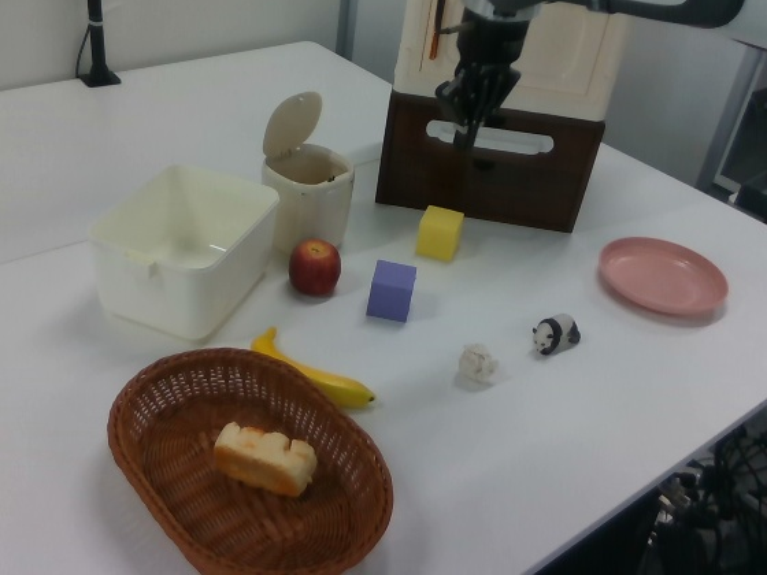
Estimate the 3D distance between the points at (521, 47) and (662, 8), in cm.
28.2
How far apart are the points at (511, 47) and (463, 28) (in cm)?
5.8
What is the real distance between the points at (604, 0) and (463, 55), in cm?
26.4
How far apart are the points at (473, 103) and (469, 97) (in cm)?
1.0
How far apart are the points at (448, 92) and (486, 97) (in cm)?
6.7
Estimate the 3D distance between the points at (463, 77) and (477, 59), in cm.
2.6
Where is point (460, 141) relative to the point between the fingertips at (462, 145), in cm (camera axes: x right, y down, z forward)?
-0.5, -0.3, -2.1
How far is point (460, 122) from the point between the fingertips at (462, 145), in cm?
6.0
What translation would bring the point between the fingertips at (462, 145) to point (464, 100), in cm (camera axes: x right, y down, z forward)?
-0.5, -4.7, -5.1
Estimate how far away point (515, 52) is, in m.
0.93
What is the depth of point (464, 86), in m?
0.95
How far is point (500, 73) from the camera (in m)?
0.97
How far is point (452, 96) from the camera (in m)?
0.94
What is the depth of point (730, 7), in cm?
62.6
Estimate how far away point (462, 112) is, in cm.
97.4
